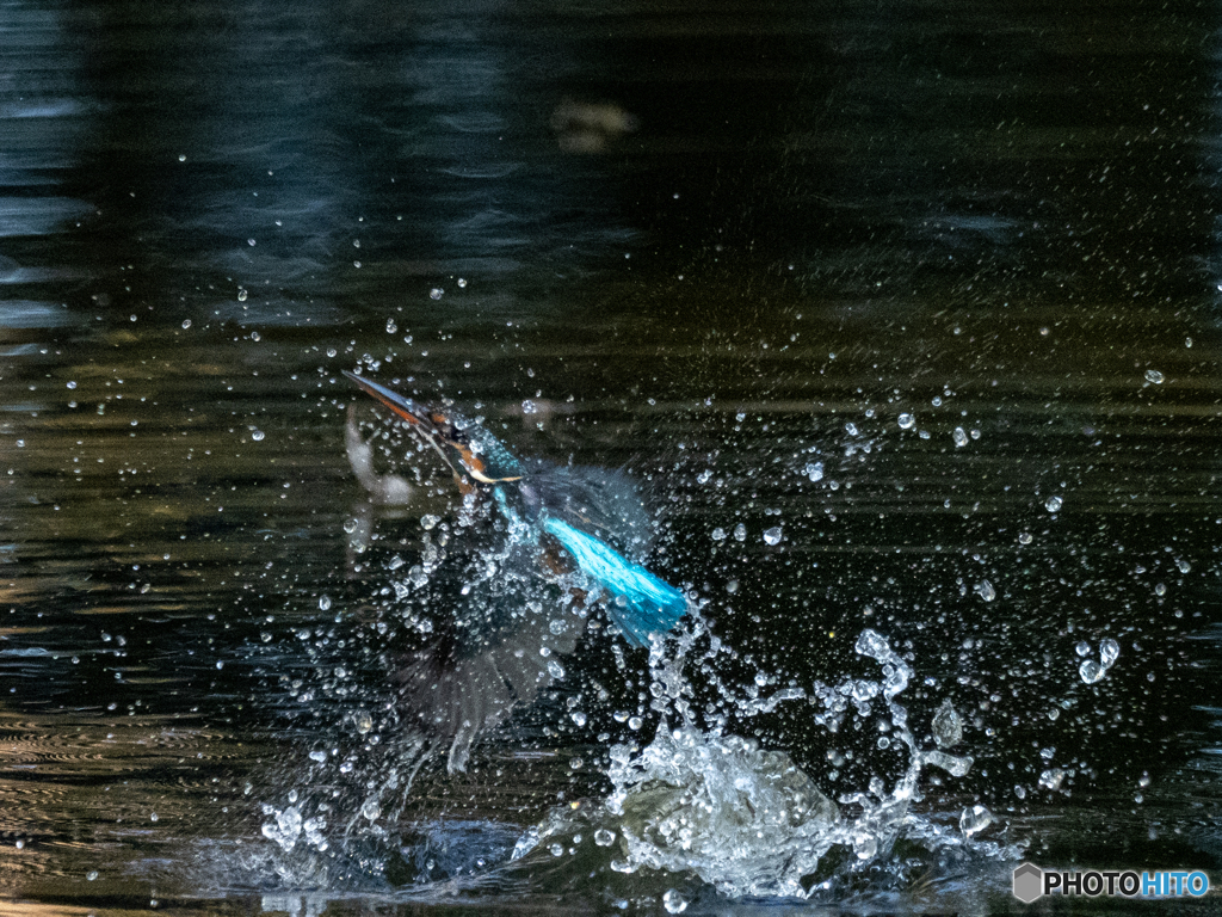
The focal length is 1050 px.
I'd like the distance from the camera to the kingfisher. Reply in plain English.
Somewhere near 0.396 m.
The kingfisher, length end to end? Reply in plain English.
Around 0.155 m, longest side.
